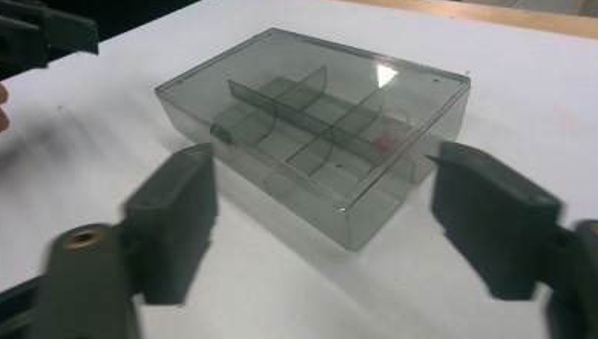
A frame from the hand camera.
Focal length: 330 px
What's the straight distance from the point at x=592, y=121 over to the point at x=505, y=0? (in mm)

2235mm

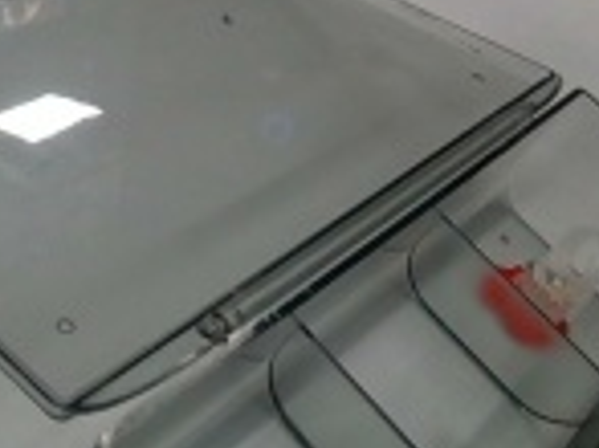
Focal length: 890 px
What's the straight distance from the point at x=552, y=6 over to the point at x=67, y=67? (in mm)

231mm

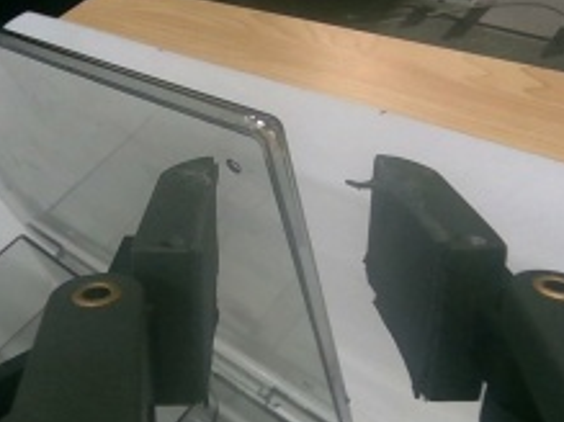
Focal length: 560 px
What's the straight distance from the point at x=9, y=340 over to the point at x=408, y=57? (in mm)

316mm

